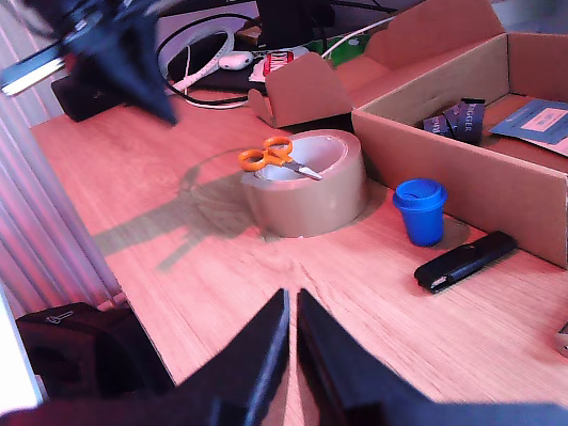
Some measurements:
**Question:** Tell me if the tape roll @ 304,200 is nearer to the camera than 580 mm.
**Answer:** yes

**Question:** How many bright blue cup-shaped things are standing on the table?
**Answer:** Just one

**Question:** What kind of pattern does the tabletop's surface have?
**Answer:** The tabletop has a wood-grain pattern.

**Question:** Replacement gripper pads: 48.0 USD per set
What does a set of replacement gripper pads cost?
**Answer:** A set of replacement gripper pads costs 48.0 USD.

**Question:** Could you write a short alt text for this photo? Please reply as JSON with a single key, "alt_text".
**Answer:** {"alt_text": "A wooden tabletop with an open cardboard box, a roll of tape and a few small items, seen from a gripper's camera."}

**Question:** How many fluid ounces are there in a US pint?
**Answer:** 16 fluid ounces

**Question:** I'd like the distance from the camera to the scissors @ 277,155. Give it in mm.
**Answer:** 426 mm.

